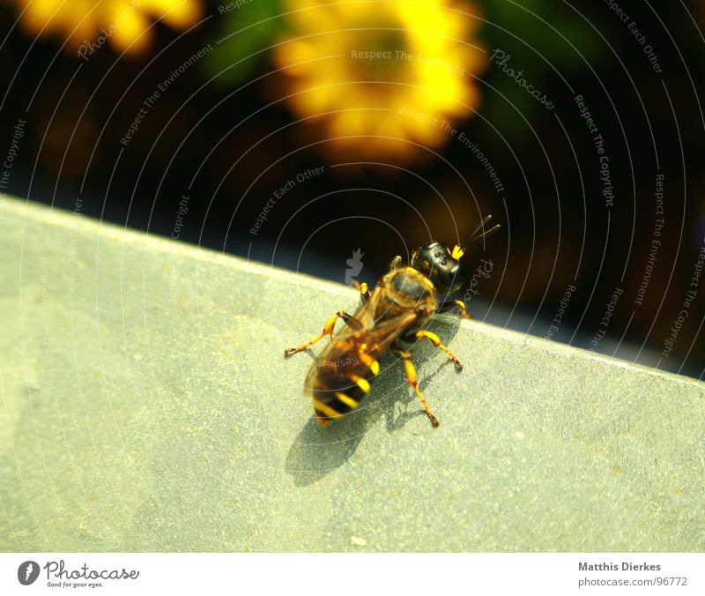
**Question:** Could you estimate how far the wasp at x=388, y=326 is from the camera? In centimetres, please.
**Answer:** Maybe 4.5 cm.

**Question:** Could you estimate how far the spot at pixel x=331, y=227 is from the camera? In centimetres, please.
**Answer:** Maybe 5.2 cm.

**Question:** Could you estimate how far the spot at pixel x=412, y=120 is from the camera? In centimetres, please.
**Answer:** Maybe 4.9 cm.

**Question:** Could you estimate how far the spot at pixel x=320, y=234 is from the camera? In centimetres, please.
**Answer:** Maybe 5.2 cm.

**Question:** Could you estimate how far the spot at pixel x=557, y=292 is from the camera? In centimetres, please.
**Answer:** Maybe 5.1 cm.

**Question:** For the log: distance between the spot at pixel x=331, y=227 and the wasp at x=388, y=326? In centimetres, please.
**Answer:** It's about 0.9 cm.

